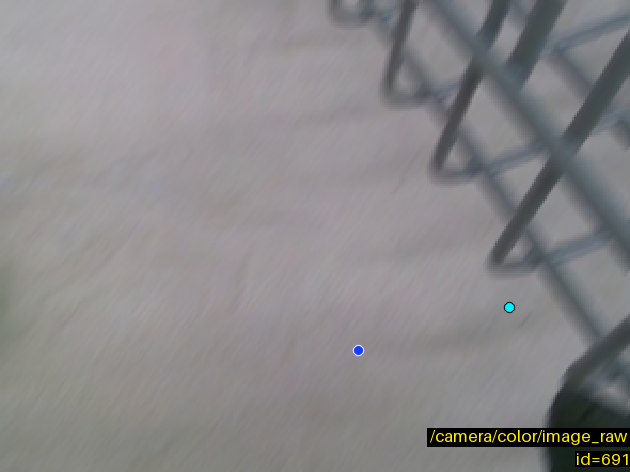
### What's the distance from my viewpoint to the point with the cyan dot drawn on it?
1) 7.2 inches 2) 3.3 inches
1

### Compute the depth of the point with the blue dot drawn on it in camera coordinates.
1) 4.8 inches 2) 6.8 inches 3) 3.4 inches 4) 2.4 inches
2

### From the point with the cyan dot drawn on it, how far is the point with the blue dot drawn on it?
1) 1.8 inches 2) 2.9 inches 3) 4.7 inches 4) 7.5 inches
1

